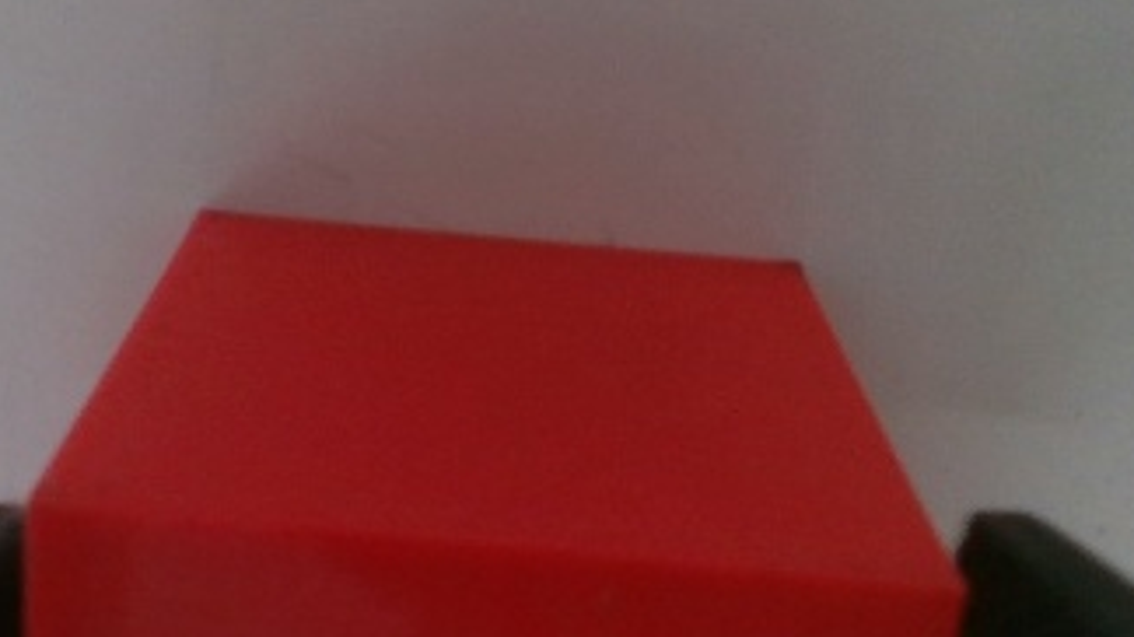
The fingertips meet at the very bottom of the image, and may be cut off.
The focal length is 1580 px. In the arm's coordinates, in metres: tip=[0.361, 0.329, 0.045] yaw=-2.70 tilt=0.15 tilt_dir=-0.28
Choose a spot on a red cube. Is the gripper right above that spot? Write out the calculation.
Red cube: pixel (491, 523)
Going straight down, the gripper lands at: (490, 626)
Offset right in the picture ~ 0.001 m
Offset up in the picture ~ 0.021 m
Picture right, in the arm's axes = (cos(yaw), sin(yaw)) = (cos(-2.70), sin(-2.70)) = (-0.904, -0.427)
Picture up, in the arm's axes = (-sin(yaw), cos(yaw)) = (0.427, -0.904)
Move = offset right * picture right + offset up * picture up = 0.001 * (-0.904, -0.427) + 0.021 * (0.427, -0.904) = (0.008, -0.019) m
Goal = tip + move = (0.361, 0.329) + (0.008, -0.019) = (0.369, 0.310) m
Distance to move = sqrt(0.008**2 + (-0.019)**2) = 0.021 m
Lined up (within 0.02 m)? 0.021 >= 0.02, so no
